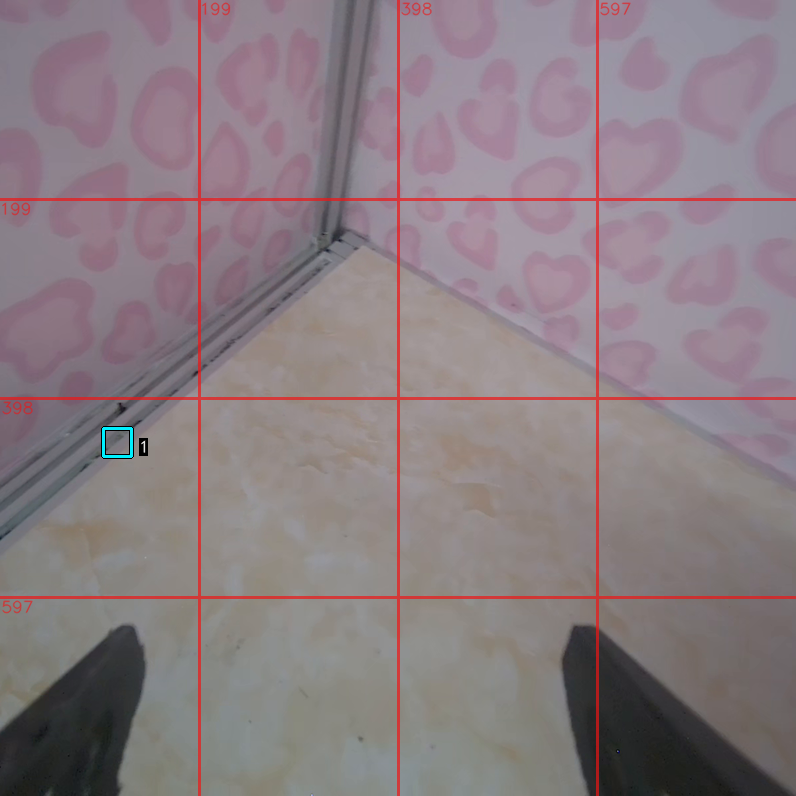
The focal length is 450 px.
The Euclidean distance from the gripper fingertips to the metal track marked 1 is thirty-four centimetres.
